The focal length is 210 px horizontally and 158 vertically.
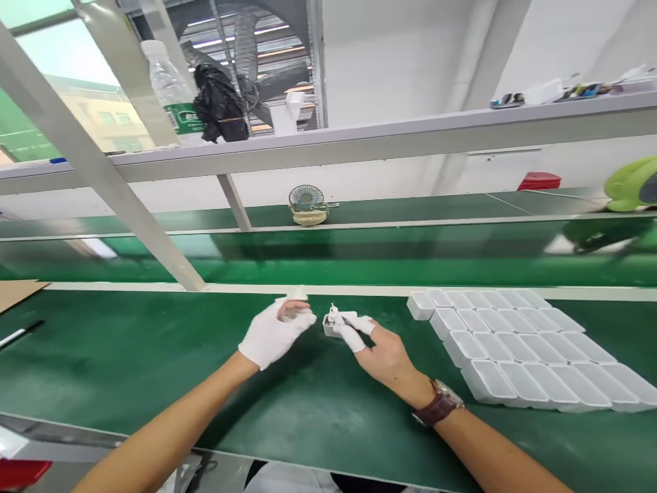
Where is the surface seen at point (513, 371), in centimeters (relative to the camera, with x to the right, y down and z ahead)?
(26.5, 24.1, 35.0)

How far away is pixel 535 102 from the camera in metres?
0.37

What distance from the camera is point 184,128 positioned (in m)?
0.36

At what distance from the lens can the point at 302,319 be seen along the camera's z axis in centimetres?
31.0

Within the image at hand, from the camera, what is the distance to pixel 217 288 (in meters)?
0.57

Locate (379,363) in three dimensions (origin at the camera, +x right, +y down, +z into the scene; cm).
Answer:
(6.8, 21.3, 30.3)

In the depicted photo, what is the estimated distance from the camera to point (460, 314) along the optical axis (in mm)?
447

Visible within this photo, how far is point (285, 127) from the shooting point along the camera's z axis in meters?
0.39

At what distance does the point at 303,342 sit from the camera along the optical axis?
427mm

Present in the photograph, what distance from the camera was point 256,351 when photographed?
0.29 metres

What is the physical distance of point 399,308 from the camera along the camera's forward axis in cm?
52.4
